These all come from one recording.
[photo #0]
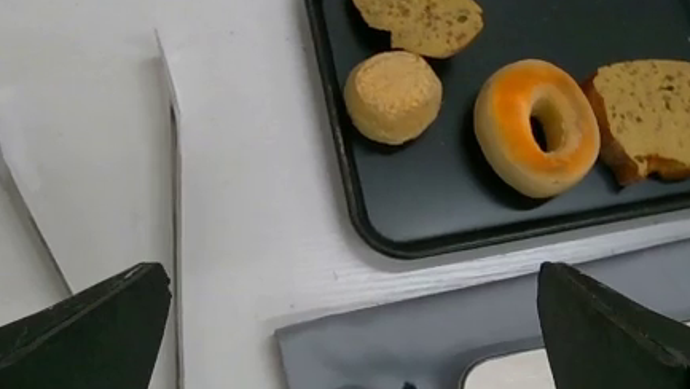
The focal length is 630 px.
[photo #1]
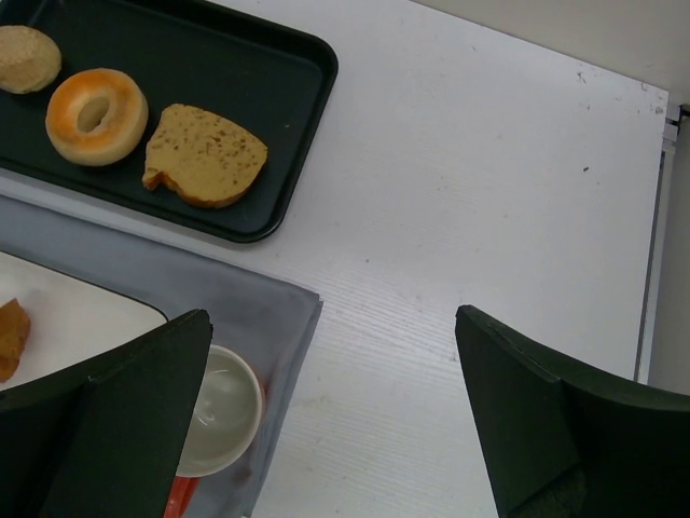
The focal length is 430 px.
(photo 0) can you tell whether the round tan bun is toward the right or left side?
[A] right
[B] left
[A]
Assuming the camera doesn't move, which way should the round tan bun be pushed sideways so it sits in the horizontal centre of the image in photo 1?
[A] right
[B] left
[A]
